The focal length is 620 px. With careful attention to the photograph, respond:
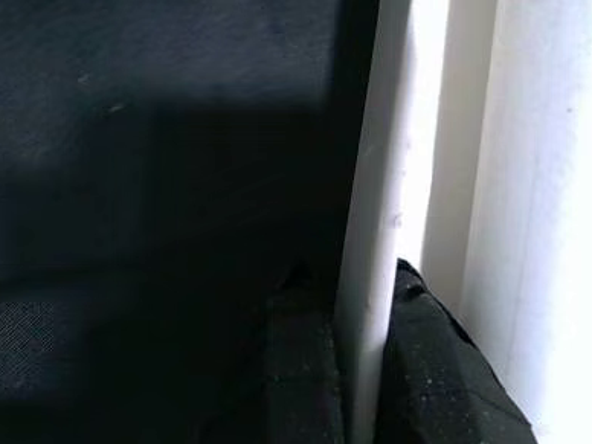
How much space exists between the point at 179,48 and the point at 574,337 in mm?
74

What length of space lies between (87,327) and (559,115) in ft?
0.266

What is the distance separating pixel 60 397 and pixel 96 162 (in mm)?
41

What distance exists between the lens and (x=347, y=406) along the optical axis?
72 mm

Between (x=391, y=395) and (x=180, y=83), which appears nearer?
(x=391, y=395)

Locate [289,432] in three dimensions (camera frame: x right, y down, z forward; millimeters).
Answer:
(-1, 21, 63)

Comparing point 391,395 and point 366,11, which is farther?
point 366,11

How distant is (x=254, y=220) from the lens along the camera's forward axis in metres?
0.102

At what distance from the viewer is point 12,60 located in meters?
0.095

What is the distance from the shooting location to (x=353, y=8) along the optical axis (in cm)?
9.7

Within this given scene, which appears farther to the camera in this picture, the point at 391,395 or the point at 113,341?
the point at 113,341

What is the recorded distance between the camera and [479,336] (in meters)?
0.091

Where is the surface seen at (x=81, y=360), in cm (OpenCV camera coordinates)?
(-3.7, 2.4, 10.5)

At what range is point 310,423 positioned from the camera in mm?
63

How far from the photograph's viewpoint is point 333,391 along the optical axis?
0.067 meters

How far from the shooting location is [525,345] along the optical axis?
9.0 centimetres

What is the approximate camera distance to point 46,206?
0.100 meters

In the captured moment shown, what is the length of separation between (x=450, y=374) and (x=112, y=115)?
0.065 m

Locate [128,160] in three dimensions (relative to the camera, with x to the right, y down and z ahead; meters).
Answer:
(-0.027, -0.010, 0.100)

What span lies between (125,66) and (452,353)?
6.6 cm
